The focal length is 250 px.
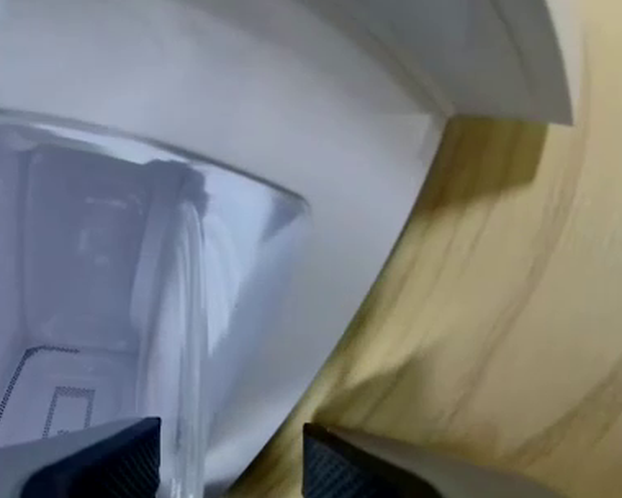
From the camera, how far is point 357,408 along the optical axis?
0.283ft

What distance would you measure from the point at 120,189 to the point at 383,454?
1.036ft

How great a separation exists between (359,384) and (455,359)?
0.120 feet

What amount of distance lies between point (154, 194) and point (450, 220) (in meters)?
0.281

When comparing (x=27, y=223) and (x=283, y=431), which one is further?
(x=27, y=223)

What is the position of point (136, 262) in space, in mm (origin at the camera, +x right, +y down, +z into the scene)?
(-219, 10, 265)

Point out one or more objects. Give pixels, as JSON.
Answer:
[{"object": "plate", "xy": [177, 348]}]

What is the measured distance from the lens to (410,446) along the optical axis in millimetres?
68

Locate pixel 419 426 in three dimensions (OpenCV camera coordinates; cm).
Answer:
(4.0, 5.6, 7.1)

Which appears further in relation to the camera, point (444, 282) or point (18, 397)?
point (18, 397)

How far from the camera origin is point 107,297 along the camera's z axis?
0.814ft

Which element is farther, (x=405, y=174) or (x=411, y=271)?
(x=411, y=271)

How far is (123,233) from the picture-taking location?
0.245 meters

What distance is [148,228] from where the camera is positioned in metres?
0.258

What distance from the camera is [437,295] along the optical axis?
8.2 centimetres

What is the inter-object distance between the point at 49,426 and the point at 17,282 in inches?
7.20

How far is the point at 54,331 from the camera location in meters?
0.204

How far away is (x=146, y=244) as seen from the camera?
258 millimetres
